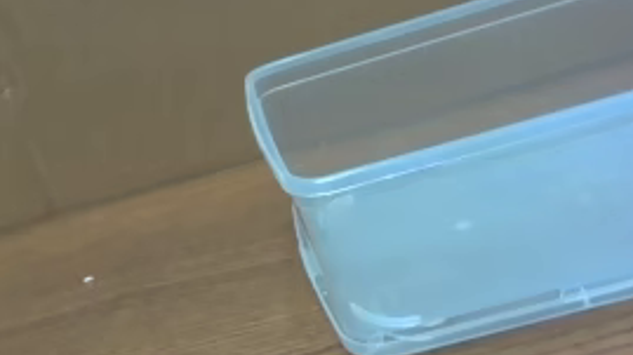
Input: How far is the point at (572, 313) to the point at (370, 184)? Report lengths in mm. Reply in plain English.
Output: The distance of the point at (572, 313) from the point at (370, 184) is about 131 mm.
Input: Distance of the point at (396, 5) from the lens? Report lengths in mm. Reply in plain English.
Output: The point at (396, 5) appears at a camera distance of 607 mm.
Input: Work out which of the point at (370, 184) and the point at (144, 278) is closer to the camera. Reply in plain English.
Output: Of the point at (370, 184) and the point at (144, 278), nearest the camera position is the point at (370, 184).
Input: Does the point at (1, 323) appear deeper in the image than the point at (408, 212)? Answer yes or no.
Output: yes
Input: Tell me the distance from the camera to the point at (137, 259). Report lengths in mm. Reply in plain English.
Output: The point at (137, 259) appears at a camera distance of 534 mm.
